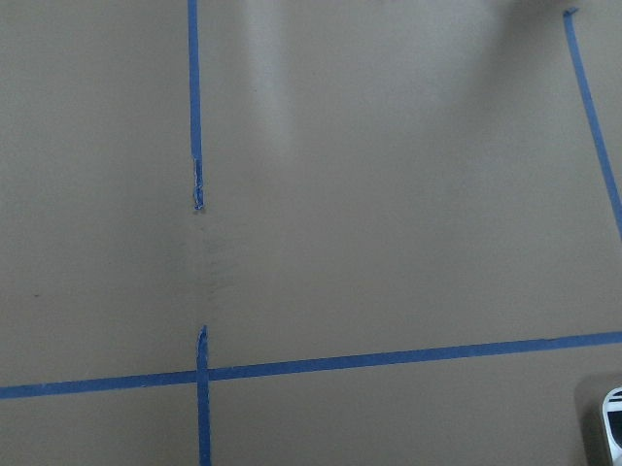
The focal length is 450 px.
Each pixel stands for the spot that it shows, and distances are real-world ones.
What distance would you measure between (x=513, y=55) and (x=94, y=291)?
476 mm

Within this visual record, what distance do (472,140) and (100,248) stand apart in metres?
0.371

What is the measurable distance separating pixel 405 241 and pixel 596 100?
0.253 meters

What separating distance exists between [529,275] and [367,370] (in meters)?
0.173

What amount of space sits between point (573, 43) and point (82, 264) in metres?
0.543

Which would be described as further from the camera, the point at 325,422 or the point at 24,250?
the point at 24,250

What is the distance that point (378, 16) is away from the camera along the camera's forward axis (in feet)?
1.583

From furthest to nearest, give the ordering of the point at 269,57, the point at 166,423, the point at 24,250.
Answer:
the point at 269,57 → the point at 24,250 → the point at 166,423

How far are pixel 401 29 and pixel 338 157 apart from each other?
163mm

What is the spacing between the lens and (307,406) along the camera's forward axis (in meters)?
0.385

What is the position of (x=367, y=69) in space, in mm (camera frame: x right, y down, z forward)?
(58, -172, 467)

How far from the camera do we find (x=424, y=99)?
1.507 feet

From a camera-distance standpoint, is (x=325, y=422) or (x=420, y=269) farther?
(x=420, y=269)

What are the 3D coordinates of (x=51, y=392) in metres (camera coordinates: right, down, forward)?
(-0.222, 0.134, 0.385)

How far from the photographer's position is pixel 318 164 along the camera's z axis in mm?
440

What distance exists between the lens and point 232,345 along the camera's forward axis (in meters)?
0.397

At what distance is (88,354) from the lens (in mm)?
392

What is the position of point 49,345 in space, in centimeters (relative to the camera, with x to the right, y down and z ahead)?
(-22.9, 9.6, 39.4)

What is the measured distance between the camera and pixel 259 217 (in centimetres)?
42.6

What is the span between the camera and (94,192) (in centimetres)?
42.9

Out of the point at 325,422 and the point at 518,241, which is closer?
the point at 325,422

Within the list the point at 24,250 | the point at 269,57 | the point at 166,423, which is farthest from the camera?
the point at 269,57

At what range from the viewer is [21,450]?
373 mm
